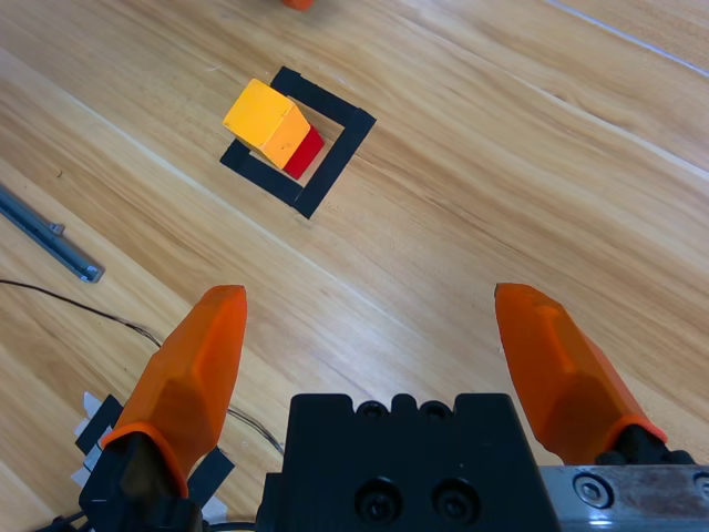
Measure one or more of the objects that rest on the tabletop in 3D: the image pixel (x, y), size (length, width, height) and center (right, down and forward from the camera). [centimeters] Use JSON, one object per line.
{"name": "red block", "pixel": [312, 142], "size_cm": [4.0, 0.8, 3.0], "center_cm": [-4.0, -9.0, 36.0]}

